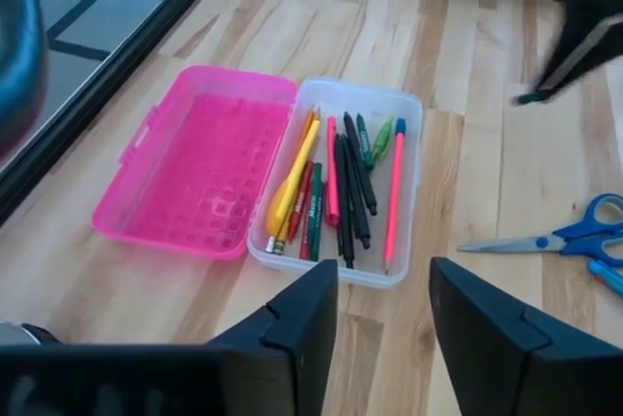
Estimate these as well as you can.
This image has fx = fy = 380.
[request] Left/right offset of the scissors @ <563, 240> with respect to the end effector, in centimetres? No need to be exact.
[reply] right by 19 cm
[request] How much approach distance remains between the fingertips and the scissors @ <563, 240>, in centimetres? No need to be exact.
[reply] about 22 cm
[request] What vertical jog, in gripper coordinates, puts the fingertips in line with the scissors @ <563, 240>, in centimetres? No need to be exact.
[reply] down by 9 cm
